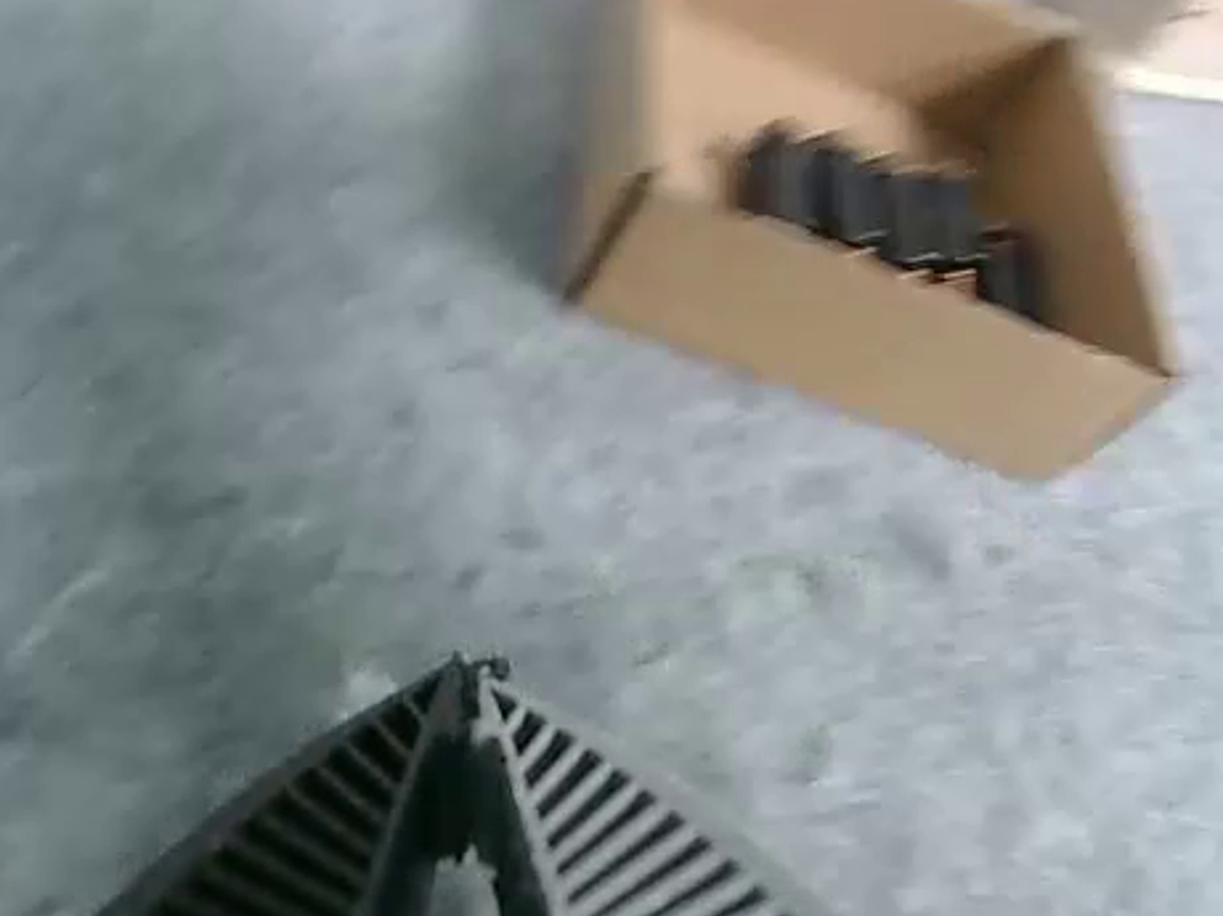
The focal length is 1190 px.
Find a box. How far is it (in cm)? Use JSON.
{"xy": [757, 14], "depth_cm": 39.3}
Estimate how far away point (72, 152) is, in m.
0.276
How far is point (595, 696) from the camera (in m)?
0.252
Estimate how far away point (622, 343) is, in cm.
31.0
